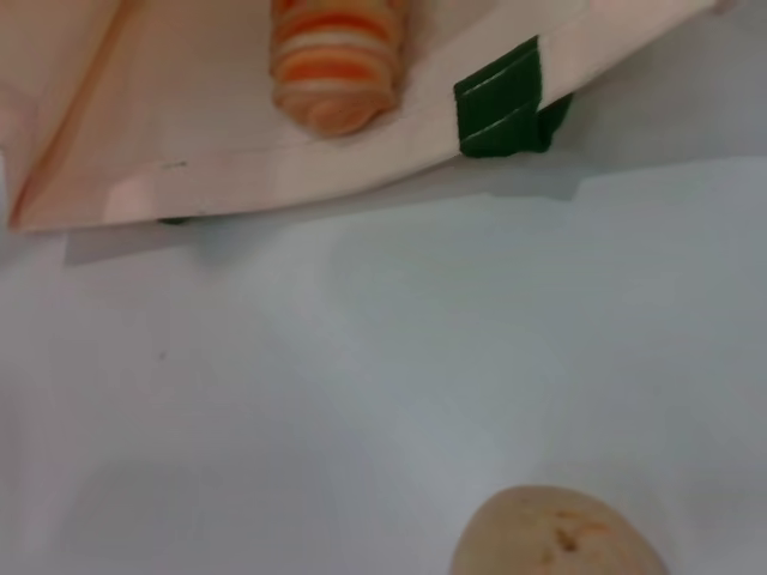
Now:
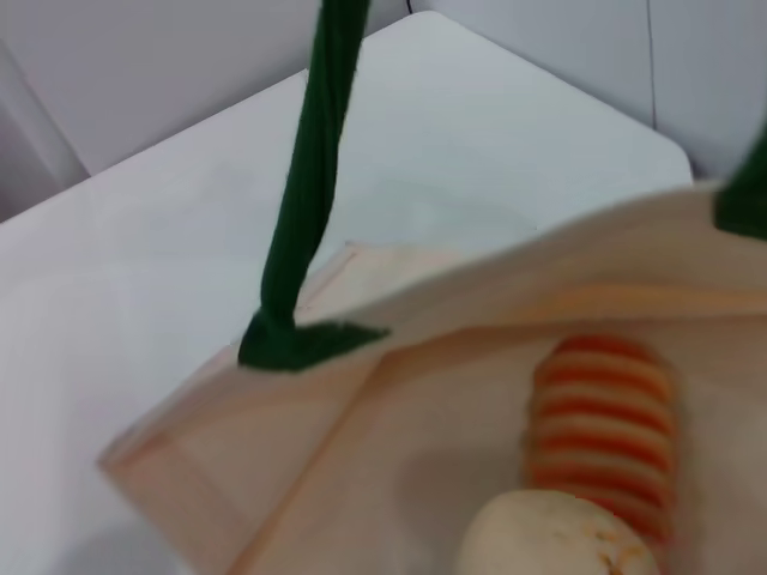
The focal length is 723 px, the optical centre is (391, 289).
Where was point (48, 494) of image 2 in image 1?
out of view
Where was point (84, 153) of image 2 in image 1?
out of view
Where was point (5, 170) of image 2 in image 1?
out of view
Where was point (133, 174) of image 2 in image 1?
out of view
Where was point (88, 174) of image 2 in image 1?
out of view
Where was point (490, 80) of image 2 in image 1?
out of view
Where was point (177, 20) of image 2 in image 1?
out of view
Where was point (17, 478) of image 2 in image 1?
out of view
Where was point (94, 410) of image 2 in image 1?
out of view
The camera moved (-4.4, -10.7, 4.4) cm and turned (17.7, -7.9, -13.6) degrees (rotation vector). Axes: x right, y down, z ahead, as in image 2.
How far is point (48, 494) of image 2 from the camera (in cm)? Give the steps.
Same point in image 1: out of view, so can't triangulate
Estimated depth ≈ 44.2 cm
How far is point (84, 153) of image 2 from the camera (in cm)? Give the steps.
Same point in image 1: out of view, so can't triangulate
Estimated depth ≈ 73.4 cm
